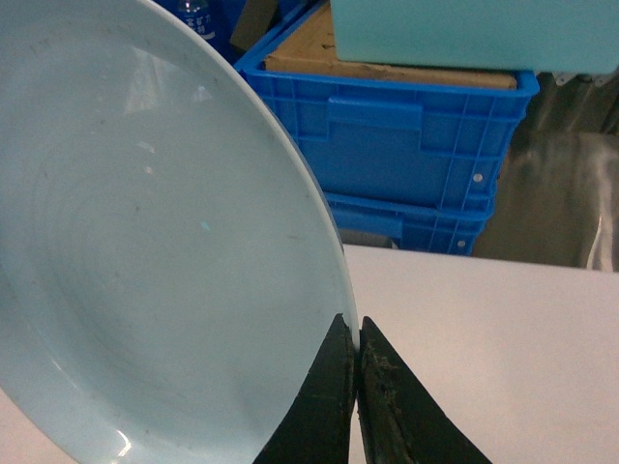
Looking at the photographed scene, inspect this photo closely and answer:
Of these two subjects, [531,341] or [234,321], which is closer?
[234,321]

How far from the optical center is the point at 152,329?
0.475ft

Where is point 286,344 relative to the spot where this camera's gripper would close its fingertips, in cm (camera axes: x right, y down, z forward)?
(-1.8, 0.9, 1.6)

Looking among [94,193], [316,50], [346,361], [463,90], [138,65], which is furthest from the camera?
[316,50]

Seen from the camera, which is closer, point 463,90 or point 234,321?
point 234,321

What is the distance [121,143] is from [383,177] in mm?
403

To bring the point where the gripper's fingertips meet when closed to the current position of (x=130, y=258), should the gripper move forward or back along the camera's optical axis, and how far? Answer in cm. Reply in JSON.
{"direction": "forward", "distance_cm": 3.3}

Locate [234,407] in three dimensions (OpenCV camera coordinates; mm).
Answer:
(-29, 60, 139)

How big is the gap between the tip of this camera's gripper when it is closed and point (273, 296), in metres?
0.026

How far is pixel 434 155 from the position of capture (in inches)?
17.60

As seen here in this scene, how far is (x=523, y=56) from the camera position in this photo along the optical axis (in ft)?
1.360

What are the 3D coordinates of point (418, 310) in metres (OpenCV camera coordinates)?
(0.119, 0.082, 0.450)

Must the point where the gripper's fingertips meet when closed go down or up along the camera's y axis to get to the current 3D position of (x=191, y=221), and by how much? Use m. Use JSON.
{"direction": "up", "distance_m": 0.029}

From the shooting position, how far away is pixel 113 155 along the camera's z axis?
12.1 cm

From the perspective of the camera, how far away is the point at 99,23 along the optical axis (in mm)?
102

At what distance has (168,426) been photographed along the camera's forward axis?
159mm

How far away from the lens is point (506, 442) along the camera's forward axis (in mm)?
348

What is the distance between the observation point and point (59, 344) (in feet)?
0.548

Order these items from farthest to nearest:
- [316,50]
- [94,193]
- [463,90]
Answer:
[316,50]
[463,90]
[94,193]

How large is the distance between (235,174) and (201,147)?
0.012 m

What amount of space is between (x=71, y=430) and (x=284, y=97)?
1.267 ft

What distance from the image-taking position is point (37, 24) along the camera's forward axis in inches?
4.29

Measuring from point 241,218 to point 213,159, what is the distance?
0.058 feet

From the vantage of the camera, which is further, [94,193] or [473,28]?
[473,28]

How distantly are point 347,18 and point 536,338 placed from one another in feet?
1.355

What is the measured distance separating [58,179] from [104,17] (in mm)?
61

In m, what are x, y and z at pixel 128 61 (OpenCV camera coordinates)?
(-0.051, -0.049, 0.106)
